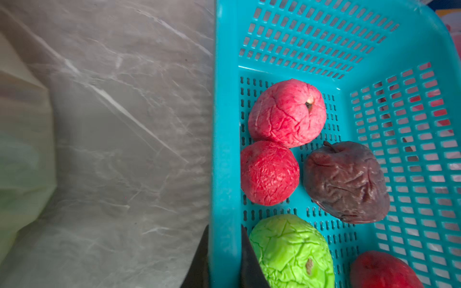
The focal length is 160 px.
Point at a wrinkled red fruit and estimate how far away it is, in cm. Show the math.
Position in the image: (287, 118)
Endpoints: (254, 105), (325, 121)
Size in the image = sqrt((325 - 254)**2 + (121 - 105)**2) = 73 px
Physical size ~ 7.2 cm
Depth = focal length * physical size / size in the image = 160 * 7.2 / 73 = 15.8 cm
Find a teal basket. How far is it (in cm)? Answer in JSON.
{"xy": [373, 51], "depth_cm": 20.4}
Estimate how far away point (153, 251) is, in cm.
15.5
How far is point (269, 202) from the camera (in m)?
0.14
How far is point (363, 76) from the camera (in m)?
0.23
